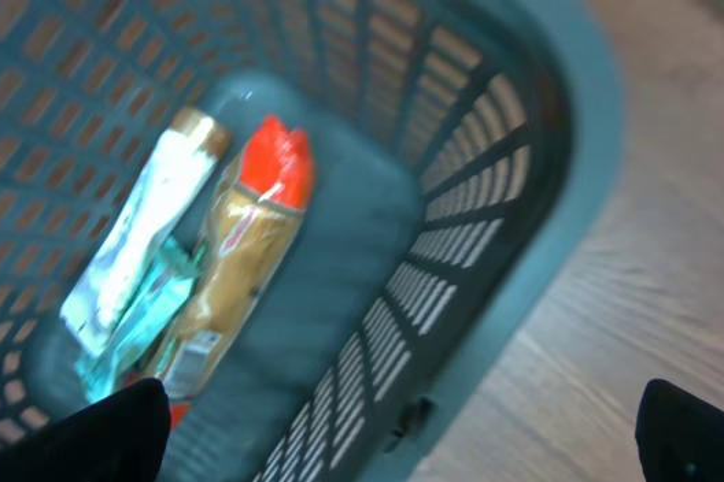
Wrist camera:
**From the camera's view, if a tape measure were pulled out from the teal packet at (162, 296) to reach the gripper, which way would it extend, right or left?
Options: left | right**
right

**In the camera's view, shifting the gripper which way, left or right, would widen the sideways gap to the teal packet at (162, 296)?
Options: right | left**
right

